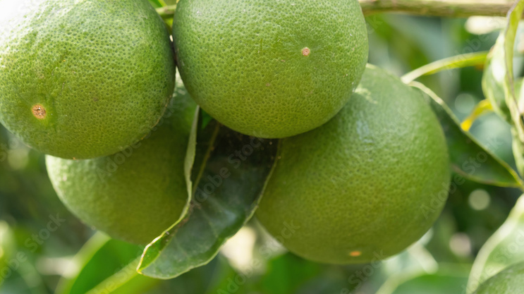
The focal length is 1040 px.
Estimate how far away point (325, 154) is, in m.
0.343
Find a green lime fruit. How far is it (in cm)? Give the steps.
Pixel: (361, 178)
Edges: (288, 248), (430, 110)
Size in pixels = sqrt((430 - 288)**2 + (248 - 110)**2) = 198 px
Real size ~ 6.6 cm
Depth = focal length * real size / size in pixels = 1040 * 6.6 / 198 = 34.7 cm
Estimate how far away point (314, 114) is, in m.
0.321
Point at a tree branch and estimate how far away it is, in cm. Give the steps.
Pixel: (413, 5)
Edges: (156, 8), (512, 3)
Size in pixels = sqrt((512 - 156)**2 + (8 - 3)**2) = 356 px
Real size ~ 12.6 cm
Depth = focal length * real size / size in pixels = 1040 * 12.6 / 356 = 36.8 cm
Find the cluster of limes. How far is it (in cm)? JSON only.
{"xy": [242, 78], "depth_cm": 31.1}
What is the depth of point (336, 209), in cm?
34.0
